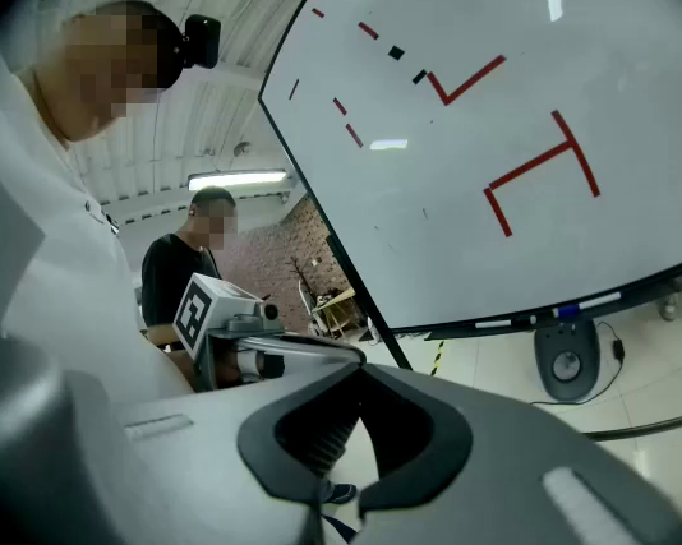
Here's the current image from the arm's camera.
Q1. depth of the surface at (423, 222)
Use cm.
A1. About 32.5 cm from the camera.

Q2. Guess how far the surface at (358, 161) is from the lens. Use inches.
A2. Depth: 14.6 in.

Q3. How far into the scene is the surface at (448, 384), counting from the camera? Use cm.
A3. 6.9 cm from the camera.

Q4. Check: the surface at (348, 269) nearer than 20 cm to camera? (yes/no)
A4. no

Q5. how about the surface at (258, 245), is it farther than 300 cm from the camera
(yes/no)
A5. yes

